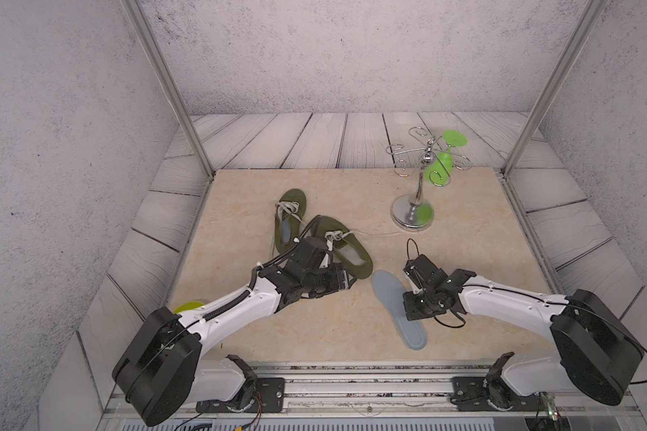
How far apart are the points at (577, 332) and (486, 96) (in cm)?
80.4
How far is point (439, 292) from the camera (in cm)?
65.3
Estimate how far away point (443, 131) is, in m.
1.139
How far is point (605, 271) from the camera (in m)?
0.822
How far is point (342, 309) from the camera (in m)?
0.889
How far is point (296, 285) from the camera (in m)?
0.635
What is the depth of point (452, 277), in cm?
65.8
